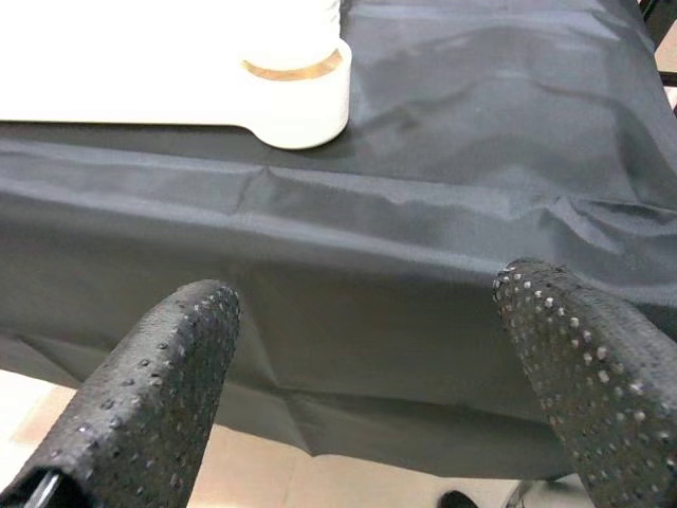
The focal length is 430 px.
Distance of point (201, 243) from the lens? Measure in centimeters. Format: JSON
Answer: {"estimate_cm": 21.0}
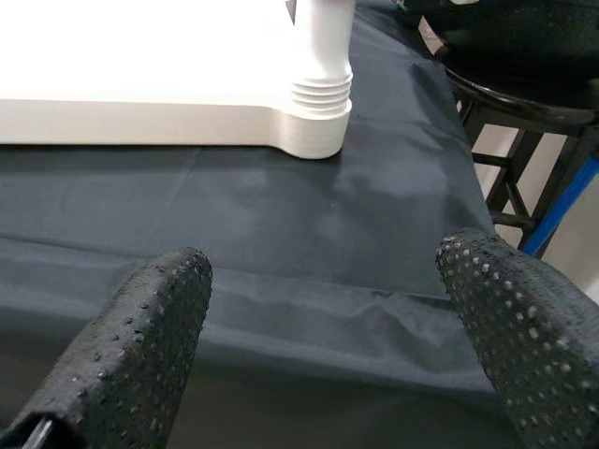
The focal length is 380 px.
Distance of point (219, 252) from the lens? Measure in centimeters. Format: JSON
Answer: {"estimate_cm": 23.6}
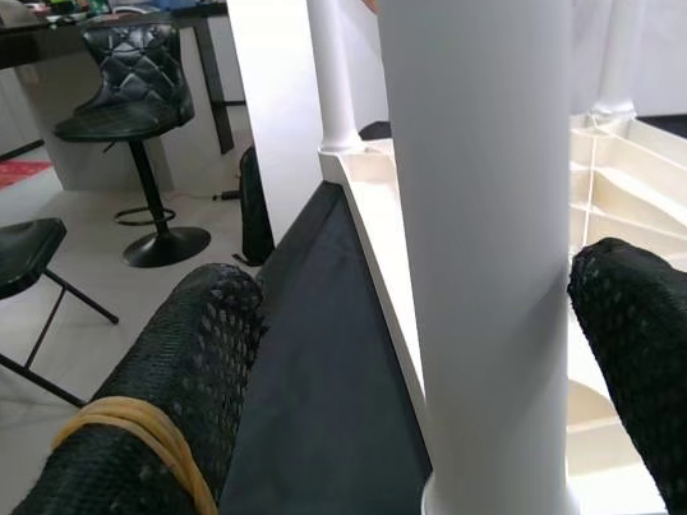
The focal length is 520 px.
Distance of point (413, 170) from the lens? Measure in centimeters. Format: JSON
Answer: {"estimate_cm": 9.5}
